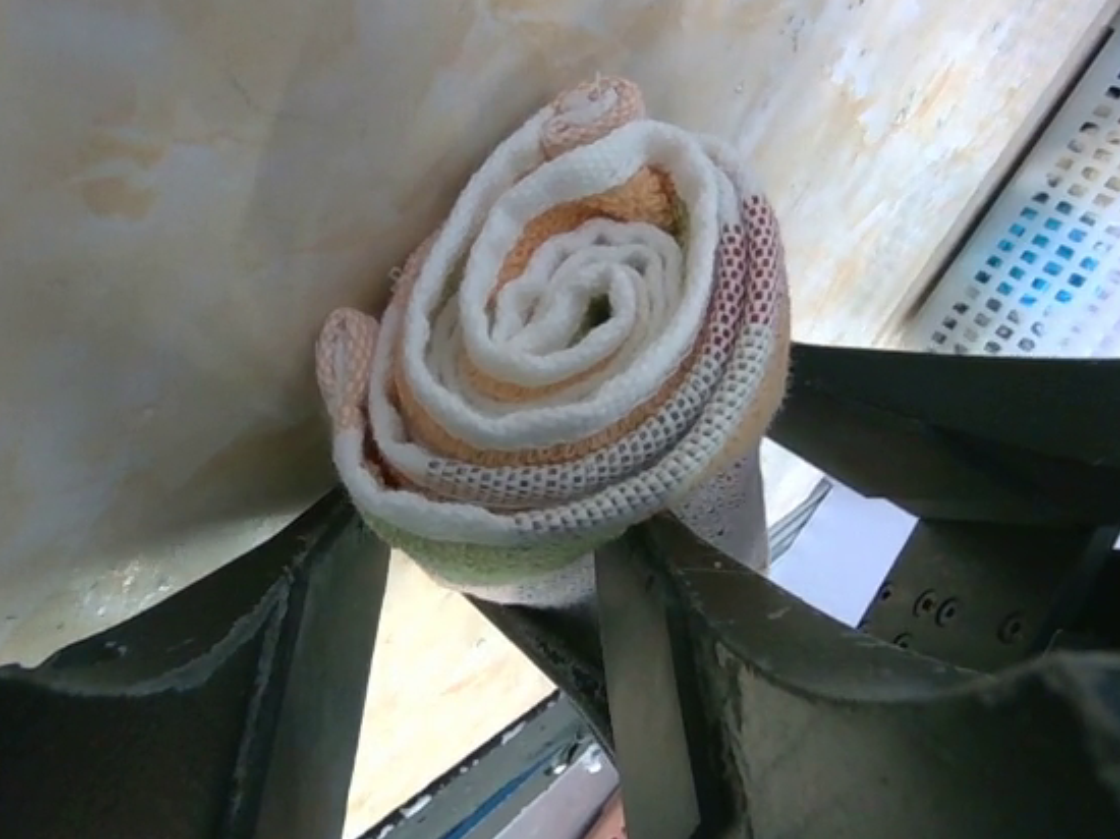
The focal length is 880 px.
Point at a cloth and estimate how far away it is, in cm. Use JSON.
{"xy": [554, 392], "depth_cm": 10.8}
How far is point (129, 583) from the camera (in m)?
0.12
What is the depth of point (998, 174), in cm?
48.7
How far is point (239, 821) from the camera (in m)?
0.07
